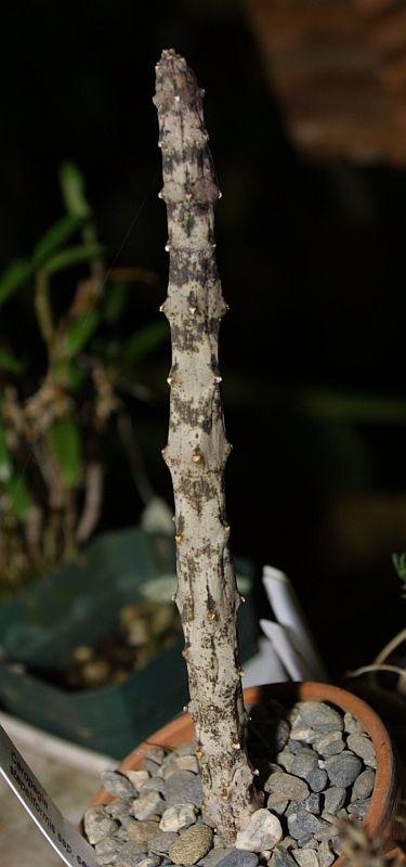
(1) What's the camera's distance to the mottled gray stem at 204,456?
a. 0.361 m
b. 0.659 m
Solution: a
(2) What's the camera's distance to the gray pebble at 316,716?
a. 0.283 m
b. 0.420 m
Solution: b
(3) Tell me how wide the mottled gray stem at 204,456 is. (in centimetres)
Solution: 1.5 cm
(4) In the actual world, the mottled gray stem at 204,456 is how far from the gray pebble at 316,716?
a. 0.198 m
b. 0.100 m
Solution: b
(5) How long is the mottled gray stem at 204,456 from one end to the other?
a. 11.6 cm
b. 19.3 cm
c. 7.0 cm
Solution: b
